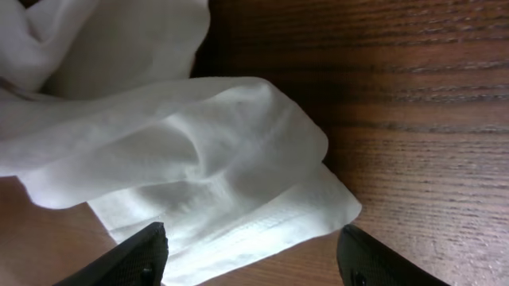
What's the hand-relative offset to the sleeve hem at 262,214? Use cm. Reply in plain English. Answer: 0.4 centimeters to the right, 0.2 centimeters up and 1.0 centimeters forward in the gripper frame.
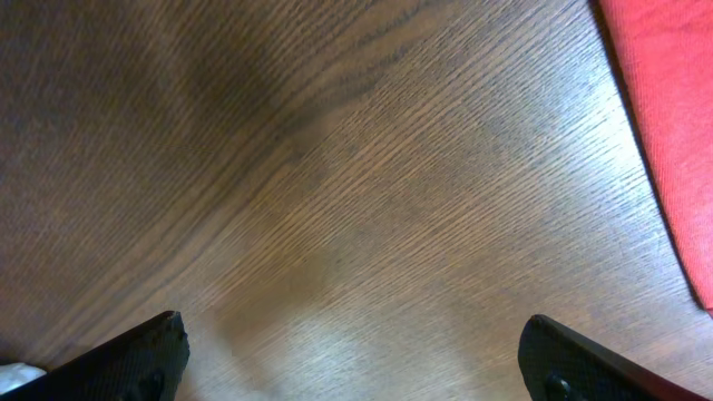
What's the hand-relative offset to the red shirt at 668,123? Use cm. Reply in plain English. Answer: 12.4 centimeters to the right, 4.0 centimeters up and 6.9 centimeters forward in the gripper frame.
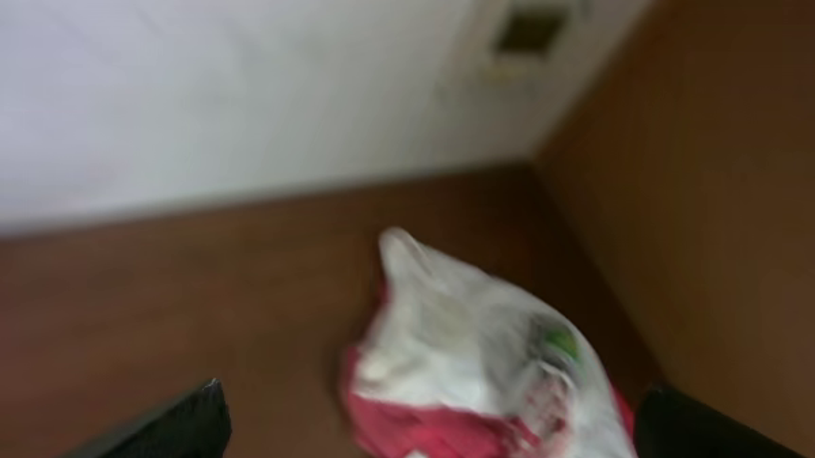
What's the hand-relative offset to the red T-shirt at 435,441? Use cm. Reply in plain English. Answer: 0.3 centimeters to the right, 24.3 centimeters down and 20.3 centimeters forward in the gripper frame.
